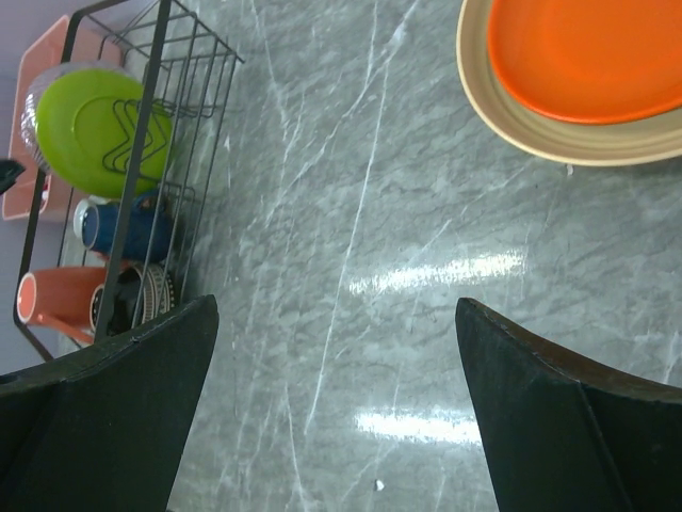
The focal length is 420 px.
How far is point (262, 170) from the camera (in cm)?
44.1
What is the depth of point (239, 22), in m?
0.495
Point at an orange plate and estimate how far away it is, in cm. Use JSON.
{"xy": [579, 61], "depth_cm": 24.9}
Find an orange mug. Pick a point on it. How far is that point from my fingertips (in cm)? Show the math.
Where the fingertips would meet: at (333, 306), depth ≈ 14.9 cm
Orange mug: at (53, 296), depth ≈ 47.6 cm
Forward = object depth - fingertip depth = 47.6 - 14.9 = 32.7 cm
Right of the fingertips ≈ -33.3 cm
Down from the fingertips ≈ 3.0 cm
Distance = √(forward² + right² + down²) = √(32.7² + (-33.3)² + 3.0²) = 46.8 cm
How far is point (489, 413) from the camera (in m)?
0.113
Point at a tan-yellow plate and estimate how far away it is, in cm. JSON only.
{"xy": [652, 139], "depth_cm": 22.4}
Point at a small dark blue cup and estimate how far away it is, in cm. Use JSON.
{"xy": [100, 218], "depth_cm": 43.6}
